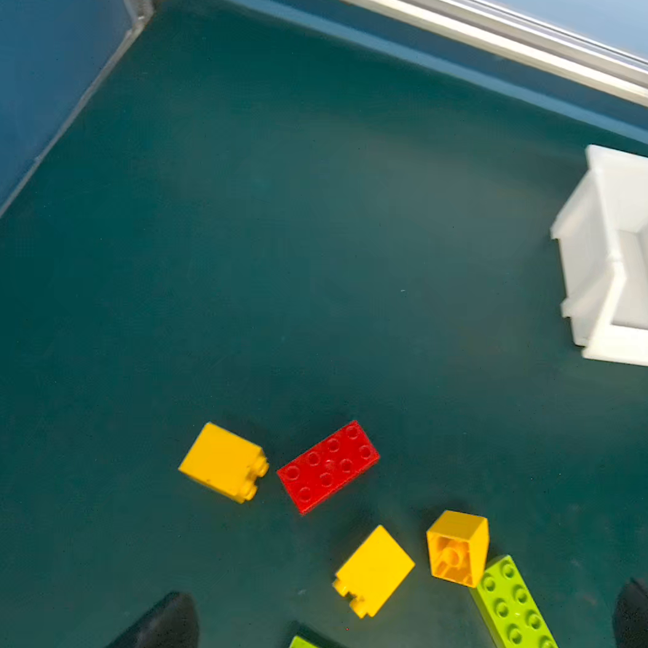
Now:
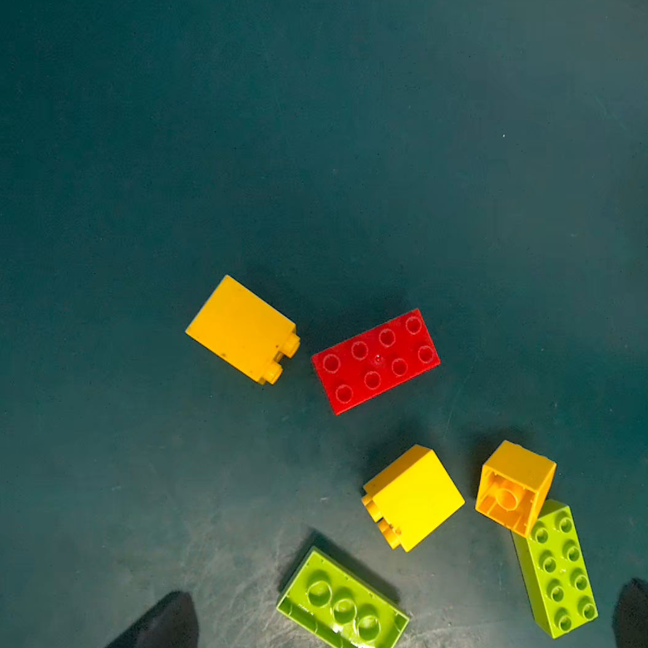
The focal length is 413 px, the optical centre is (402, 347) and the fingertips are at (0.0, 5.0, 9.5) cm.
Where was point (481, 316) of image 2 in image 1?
[409, 416]
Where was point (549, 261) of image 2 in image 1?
[456, 366]
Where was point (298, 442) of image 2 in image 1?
[275, 545]
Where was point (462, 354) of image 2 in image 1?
[397, 447]
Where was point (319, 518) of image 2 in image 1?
[298, 609]
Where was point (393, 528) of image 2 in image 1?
[357, 597]
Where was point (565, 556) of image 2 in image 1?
[515, 600]
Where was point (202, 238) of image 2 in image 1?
[187, 400]
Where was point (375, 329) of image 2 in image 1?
[324, 440]
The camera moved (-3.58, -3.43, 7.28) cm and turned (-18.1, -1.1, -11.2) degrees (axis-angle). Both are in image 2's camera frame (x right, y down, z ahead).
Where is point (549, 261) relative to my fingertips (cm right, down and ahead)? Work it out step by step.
In image 1: (456, 366)
Lens distortion: small
Corrected for the turn = (456, 366) rotated by (18.1, 1.1, 11.2) degrees = (474, 245)
Parallax in x = 474 - 549 = -75 px
Pixels from centre = 474 - 402 = 72 px
Depth = (focal length * move right - pixels from centre * move ahead) / parallax = (413 * (-3.58) - 72 * 7.28) / (-75) = (-1478.54 - 524.16) / (-75) = -2002.7 / (-75) = 26.7 cm
Right of the camera: about 9.5 cm
Down from the camera: about -5.2 cm
Offset = (right, down, depth) - fingertips = (9.5, -5.2, 26.7) - (0.0, 5.0, 9.5) = (9.5, -10.2, 17.2) cm
Between the fingers? no
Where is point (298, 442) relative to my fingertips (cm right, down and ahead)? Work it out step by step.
In image 1: (275, 545)
Lens distortion: small, but non-square pixels can throw off triangulation
Depth by eye: about 22.5 cm
Right of the camera: about -5.7 cm
Down from the camera: about 4.8 cm
Offset = (right, down, depth) - fingertips = (-5.7, 4.8, 22.5) - (0.0, 5.0, 9.5) = (-5.7, -0.2, 13.0) cm
Between the fingers? no
